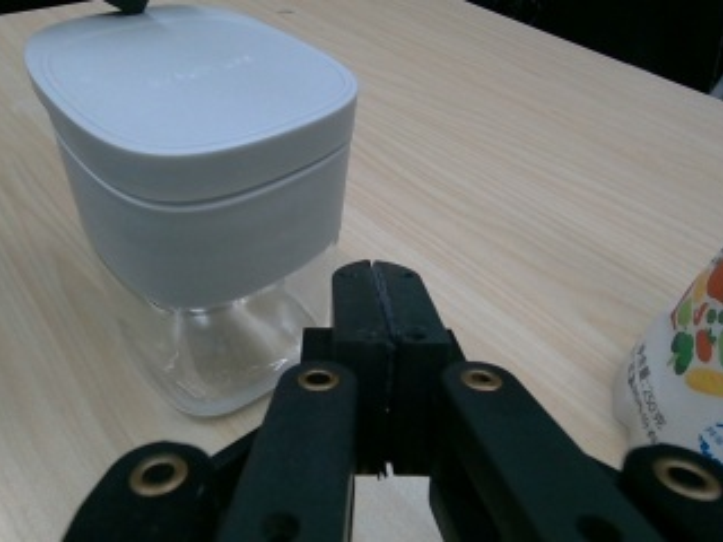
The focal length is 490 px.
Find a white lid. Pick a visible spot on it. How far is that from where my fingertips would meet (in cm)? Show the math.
Where the fingertips would meet: pixel (367, 299), depth ≈ 11.2 cm
White lid: pixel (197, 105), depth ≈ 12.0 cm
Ahead = object depth − fingertip depth = 12.0 − 11.2 = 0.8 cm
Right of the fingertips ≈ -4.1 cm
Down from the fingertips ≈ -4.7 cm
Straight-line distance = √(ahead² + right² + down²) = √(0.8² + (-4.1)² + (-4.7)²) = 6.3 cm
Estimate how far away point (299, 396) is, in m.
0.067
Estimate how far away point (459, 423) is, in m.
0.065
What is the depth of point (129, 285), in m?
0.136
